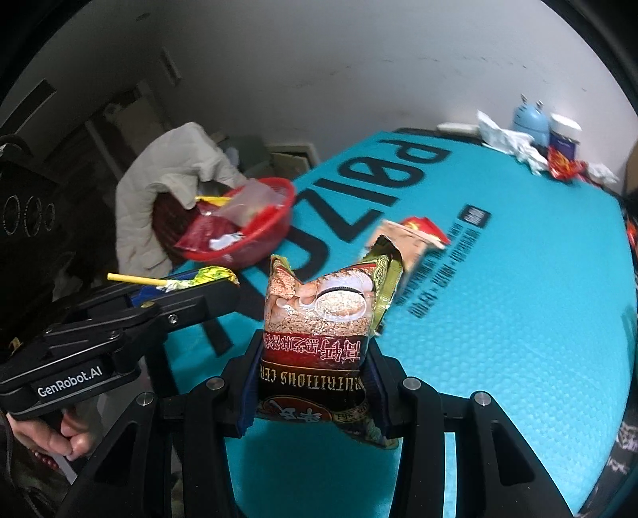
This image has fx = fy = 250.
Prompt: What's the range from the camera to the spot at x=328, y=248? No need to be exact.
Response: approximately 0.29 meters

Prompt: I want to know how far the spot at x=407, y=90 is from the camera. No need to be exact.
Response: approximately 0.46 meters

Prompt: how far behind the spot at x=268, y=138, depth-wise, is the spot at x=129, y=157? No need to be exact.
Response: approximately 1.01 meters

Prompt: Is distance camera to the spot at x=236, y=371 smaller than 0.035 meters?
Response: no

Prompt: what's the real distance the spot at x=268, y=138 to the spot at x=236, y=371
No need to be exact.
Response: approximately 1.27 meters

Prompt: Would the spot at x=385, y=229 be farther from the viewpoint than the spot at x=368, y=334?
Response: yes

